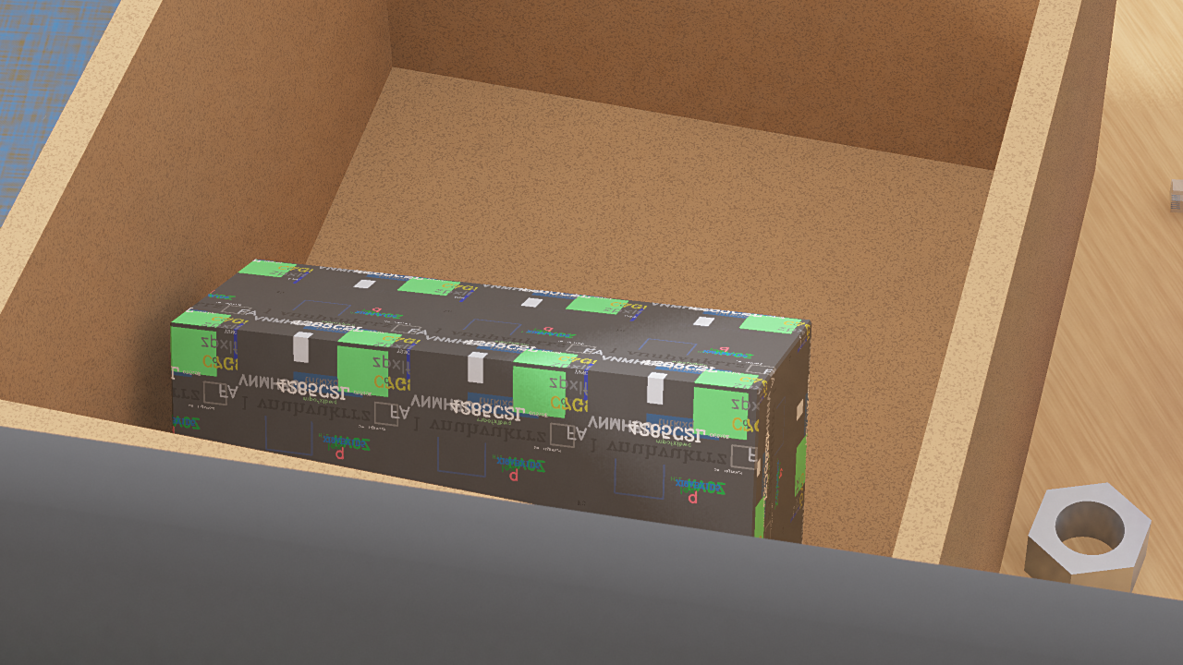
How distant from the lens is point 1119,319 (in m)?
1.289

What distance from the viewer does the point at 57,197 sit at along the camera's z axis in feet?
3.401

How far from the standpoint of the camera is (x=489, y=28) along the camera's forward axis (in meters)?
1.355

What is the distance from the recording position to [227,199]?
3.942 feet

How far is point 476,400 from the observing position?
1095mm

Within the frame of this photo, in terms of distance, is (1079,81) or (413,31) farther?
(413,31)

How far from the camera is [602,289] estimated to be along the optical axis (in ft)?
4.267

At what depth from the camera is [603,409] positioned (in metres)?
1.083

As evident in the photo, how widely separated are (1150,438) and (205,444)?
0.422 meters

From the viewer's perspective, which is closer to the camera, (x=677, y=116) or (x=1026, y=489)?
(x=1026, y=489)

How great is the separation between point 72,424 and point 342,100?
0.370m

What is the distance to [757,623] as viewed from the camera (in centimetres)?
56.3

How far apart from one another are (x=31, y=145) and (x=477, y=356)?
153.4cm

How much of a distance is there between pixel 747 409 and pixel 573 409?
0.057m

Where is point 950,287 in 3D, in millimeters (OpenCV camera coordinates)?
(137, -17, 1297)

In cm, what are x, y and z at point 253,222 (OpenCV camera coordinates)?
(-12.3, -4.0, 123.7)

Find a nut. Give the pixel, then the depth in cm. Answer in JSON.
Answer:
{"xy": [1093, 521], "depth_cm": 121.2}

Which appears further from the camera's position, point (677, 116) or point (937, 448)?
point (677, 116)
